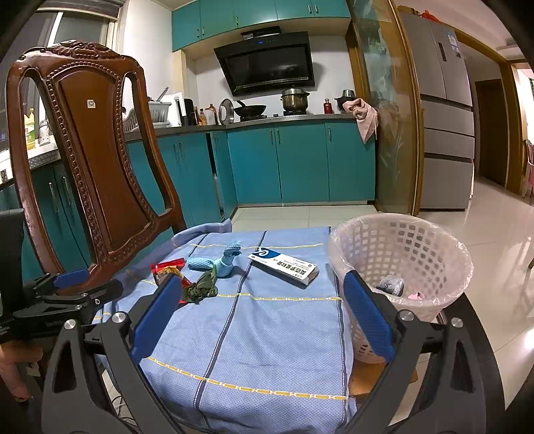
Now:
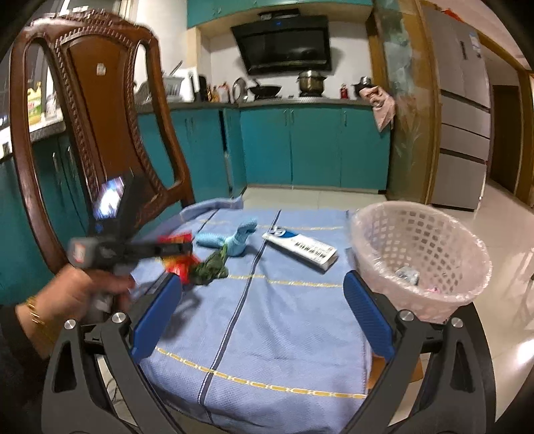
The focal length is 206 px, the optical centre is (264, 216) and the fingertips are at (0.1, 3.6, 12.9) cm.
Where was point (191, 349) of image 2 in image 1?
[186, 360]
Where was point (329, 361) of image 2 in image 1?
[310, 367]
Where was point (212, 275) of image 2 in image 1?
[203, 294]
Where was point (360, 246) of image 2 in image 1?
[336, 262]
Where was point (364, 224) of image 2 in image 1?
[342, 240]
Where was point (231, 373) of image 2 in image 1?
[222, 380]
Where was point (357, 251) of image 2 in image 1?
[333, 267]
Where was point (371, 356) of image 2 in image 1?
[352, 361]
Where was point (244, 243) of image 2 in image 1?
[231, 265]
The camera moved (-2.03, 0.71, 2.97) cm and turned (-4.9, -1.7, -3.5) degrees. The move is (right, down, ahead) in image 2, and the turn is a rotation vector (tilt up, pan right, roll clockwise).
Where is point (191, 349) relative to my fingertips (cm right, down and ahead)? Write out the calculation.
Same point in image 1: (186, 360)
Lens distortion: too large to triangulate
Estimated depth ≈ 19.5 cm
Right of the camera ≈ -8.6 cm
Down from the camera ≈ 15.6 cm
Offset = (right, down, depth) - fingertips = (-8.6, 15.6, 19.5) - (0.1, 3.6, 12.9) = (-8.7, 12.0, 6.6) cm
Between the fingers? no
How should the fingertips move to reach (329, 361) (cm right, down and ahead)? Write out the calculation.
Same point in image 1: (310, 367)
Lens distortion: too large to triangulate
Estimated depth ≈ 16.5 cm
Right of the camera ≈ 6.8 cm
Down from the camera ≈ 14.9 cm
Offset = (right, down, depth) - fingertips = (6.8, 14.9, 16.5) - (0.1, 3.6, 12.9) = (6.7, 11.3, 3.6) cm
Between the fingers? no
